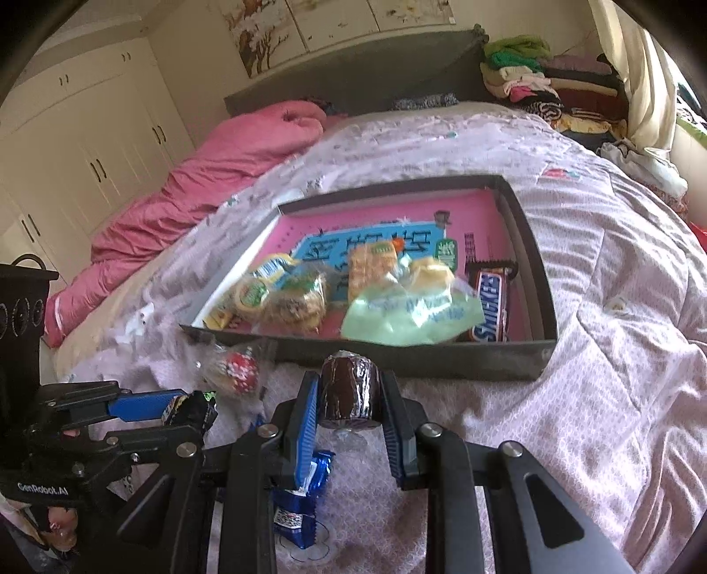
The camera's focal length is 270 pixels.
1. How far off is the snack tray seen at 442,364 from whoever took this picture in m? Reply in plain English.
About 0.143 meters.
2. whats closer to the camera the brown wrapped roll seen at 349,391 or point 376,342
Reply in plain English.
The closer one is the brown wrapped roll seen at 349,391.
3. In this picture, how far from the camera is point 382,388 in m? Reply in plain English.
0.107 meters or so.
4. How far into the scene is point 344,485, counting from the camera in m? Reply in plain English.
It's 0.128 meters away.
